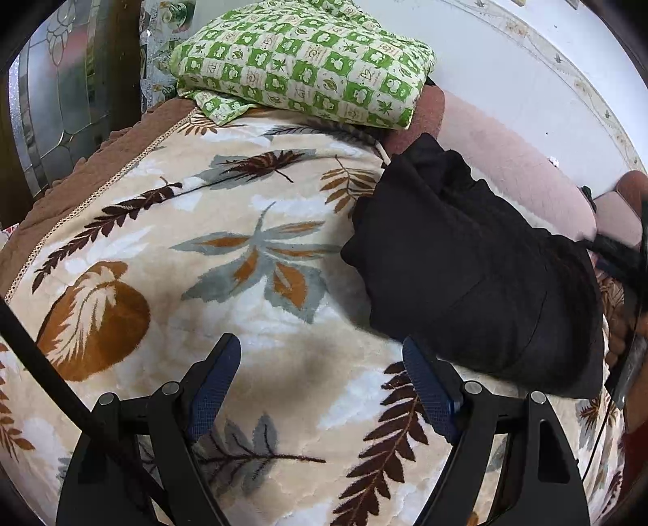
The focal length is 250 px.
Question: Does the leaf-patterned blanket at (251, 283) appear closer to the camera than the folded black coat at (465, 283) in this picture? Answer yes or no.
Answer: no

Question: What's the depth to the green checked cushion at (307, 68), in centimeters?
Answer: Around 30.4 cm.

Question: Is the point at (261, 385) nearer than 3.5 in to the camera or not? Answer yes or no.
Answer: no

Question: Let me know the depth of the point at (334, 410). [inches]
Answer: 6.5 in.

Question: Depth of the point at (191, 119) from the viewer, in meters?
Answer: It's roughly 0.382 m from the lens.

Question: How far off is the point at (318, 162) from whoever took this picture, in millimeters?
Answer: 367 mm from the camera.

